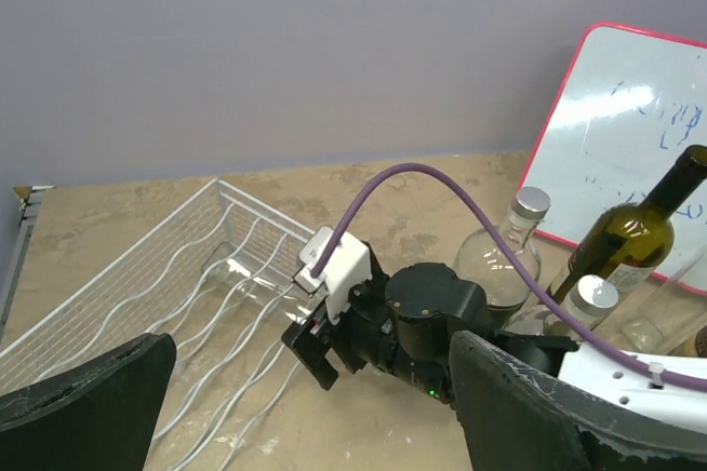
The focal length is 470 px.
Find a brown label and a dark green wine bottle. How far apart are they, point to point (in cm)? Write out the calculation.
Brown label: at (706, 342), depth ≈ 43.6 cm
Dark green wine bottle: at (627, 243), depth ≈ 46.2 cm
Gap in the image plane ≈ 11.3 cm
Depth gap = 46.2 − 43.6 = 2.6 cm
Straight-line distance = √(gap in the image plane² + depth gap²) = √(11.3² + 2.6²) = 11.6 cm
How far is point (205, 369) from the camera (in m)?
0.568
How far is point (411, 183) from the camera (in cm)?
78.4
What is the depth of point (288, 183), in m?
0.773
